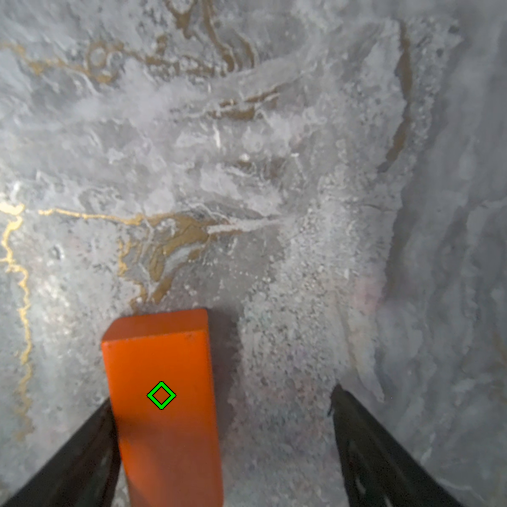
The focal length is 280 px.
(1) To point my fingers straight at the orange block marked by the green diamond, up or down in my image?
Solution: Up.
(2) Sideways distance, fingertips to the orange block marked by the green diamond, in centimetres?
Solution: Left by 1.9 centimeters.
